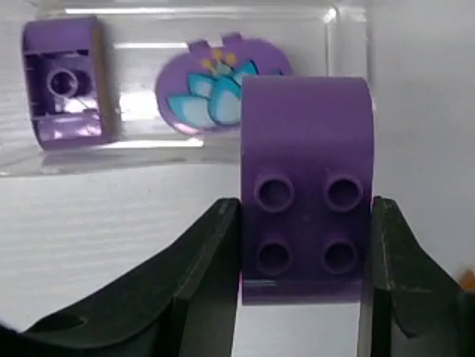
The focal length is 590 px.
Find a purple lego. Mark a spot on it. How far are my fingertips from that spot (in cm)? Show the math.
Where the fingertips would meet: at (282, 216), depth ≈ 14.9 cm
Purple lego: at (308, 126), depth ≈ 13.1 cm
Ahead = object depth - fingertip depth = 13.1 - 14.9 = -1.8 cm
Right of the fingertips ≈ 0.7 cm
Down from the fingertips ≈ -2.2 cm
Total distance = √(ahead² + right² + down²) = √((-1.8)² + 0.7² + (-2.2)²) = 2.9 cm
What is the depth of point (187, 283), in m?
0.091
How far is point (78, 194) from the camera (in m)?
0.295
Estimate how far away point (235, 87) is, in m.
0.263
